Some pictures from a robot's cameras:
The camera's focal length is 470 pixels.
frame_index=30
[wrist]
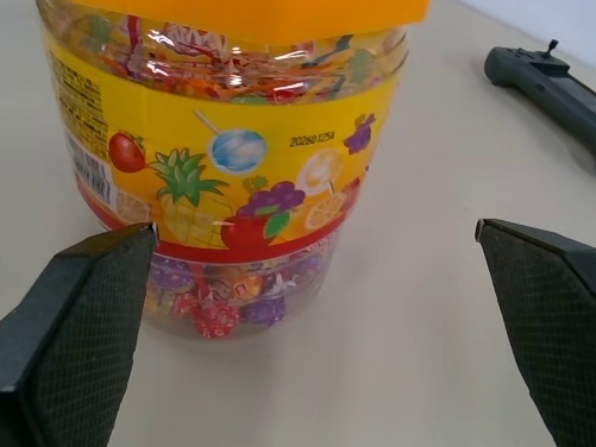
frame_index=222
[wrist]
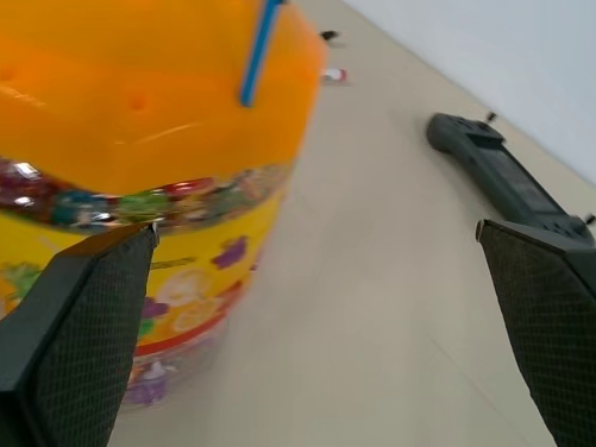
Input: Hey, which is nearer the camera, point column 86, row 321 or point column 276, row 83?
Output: Point column 86, row 321.
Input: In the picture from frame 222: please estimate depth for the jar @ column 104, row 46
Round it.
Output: Roughly 11 centimeters.
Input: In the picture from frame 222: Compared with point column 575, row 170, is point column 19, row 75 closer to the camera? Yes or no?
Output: Yes.
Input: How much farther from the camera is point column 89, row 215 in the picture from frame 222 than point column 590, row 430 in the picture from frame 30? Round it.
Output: 6 centimeters.
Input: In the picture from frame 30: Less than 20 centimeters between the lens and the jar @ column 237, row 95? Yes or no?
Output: Yes.
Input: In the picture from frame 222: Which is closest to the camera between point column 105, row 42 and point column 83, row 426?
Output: Point column 83, row 426.
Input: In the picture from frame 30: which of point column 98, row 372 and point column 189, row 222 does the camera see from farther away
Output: Point column 189, row 222.
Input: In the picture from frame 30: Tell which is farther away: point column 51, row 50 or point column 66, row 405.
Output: Point column 51, row 50.
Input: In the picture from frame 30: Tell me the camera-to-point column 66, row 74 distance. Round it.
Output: Roughly 14 centimeters.
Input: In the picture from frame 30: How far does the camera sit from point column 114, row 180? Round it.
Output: Roughly 16 centimeters.
